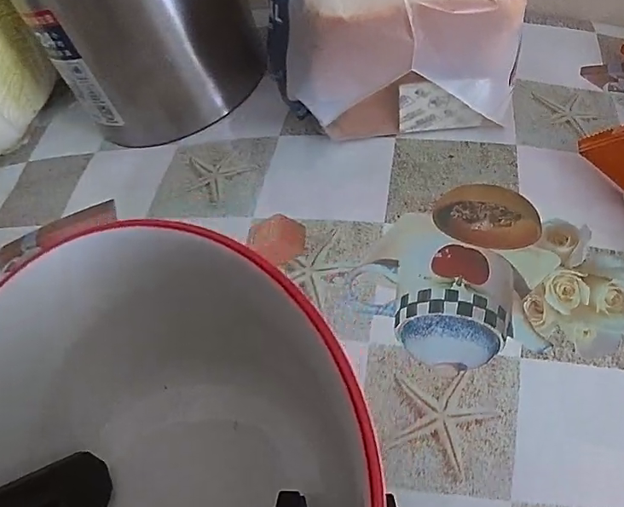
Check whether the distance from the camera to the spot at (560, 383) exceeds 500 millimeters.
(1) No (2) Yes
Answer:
(1) No
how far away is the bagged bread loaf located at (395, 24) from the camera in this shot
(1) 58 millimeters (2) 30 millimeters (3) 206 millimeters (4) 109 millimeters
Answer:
(3) 206 millimeters
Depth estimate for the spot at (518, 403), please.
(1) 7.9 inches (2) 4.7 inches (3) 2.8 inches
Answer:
(1) 7.9 inches
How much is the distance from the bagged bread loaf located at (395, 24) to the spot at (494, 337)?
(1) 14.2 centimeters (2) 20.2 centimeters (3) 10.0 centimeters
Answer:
(1) 14.2 centimeters
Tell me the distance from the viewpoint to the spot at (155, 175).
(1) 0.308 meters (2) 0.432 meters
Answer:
(1) 0.308 meters
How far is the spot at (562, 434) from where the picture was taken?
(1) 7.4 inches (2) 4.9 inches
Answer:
(1) 7.4 inches
